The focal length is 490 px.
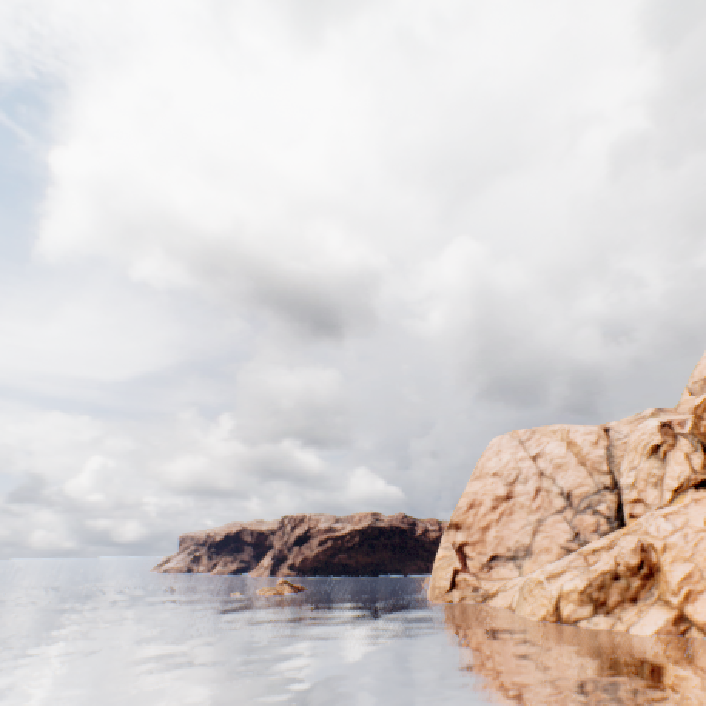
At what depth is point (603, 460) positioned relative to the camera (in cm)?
7159

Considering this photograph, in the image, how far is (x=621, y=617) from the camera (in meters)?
42.9

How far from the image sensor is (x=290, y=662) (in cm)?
3374

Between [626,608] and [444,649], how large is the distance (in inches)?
808

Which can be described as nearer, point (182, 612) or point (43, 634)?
point (43, 634)

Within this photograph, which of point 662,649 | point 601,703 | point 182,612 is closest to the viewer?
point 601,703

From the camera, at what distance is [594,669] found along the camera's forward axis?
29.0 metres

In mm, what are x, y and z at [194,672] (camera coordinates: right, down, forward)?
(-9932, 20739, 31606)

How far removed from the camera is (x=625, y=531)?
53.9 meters

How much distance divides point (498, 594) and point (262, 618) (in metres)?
30.2

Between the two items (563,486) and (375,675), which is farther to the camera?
(563,486)

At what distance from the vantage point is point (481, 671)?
96.9 feet

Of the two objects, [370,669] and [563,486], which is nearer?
[370,669]

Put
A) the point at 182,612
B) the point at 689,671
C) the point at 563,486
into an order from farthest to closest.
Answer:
the point at 563,486
the point at 182,612
the point at 689,671

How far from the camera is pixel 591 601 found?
4519 centimetres

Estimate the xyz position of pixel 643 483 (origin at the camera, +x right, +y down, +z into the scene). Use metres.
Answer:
(36.48, 16.56, 57.55)

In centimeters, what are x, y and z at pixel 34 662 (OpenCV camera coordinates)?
(-2242, 2231, 3625)

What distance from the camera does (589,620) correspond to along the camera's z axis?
144ft

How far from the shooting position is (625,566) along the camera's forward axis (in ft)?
150

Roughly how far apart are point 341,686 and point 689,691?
753 inches

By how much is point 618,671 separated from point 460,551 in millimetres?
48005

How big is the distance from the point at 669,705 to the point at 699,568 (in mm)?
25877

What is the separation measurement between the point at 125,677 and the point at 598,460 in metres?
66.7
